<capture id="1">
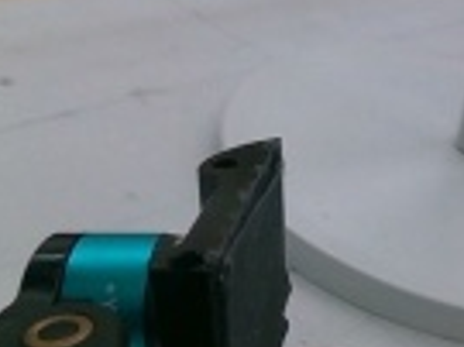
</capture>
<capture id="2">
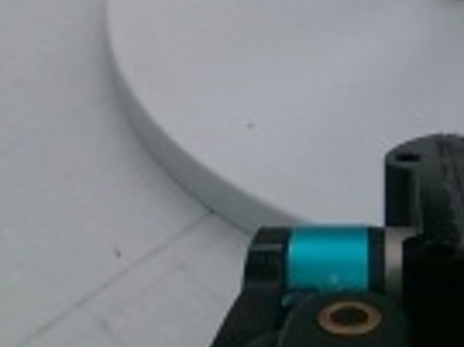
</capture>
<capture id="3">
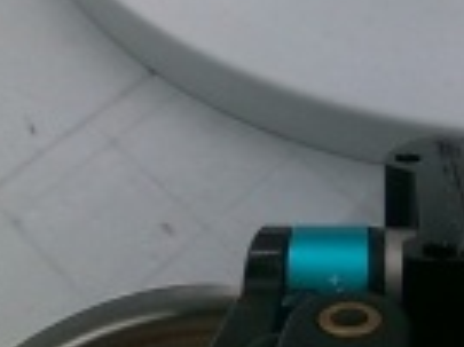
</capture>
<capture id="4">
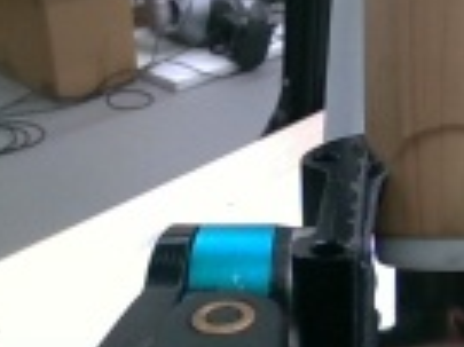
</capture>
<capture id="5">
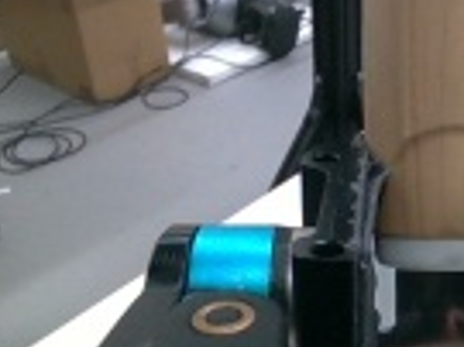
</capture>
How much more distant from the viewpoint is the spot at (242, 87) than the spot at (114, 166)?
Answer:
366 mm farther.
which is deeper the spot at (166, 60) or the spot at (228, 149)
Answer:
It's the spot at (166, 60).
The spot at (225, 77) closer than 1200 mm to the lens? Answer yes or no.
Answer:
no
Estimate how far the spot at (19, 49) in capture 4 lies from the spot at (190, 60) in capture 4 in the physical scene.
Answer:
Roughly 544 mm in a straight line.
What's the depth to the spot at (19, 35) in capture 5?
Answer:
Maybe 2582 mm.
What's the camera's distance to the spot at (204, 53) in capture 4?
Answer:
Depth: 2692 mm.
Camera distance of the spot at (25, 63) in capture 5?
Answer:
I'd say 2644 mm.
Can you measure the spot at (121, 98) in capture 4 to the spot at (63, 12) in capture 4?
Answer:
Roughly 306 mm in a straight line.
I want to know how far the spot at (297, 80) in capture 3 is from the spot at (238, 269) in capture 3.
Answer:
31 mm or so.
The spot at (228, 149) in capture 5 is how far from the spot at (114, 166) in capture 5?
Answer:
About 302 mm.
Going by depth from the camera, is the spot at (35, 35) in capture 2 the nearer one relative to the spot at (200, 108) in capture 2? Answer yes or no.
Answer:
no
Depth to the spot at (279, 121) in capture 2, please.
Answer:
Maybe 177 mm.
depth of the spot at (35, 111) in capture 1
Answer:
Roughly 315 mm from the viewpoint.
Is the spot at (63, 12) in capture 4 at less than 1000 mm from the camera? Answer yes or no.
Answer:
no
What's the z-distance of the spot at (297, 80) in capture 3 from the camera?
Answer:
It's about 118 mm away.
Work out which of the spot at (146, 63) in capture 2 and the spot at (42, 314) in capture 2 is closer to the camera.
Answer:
Going with the spot at (42, 314) in capture 2.
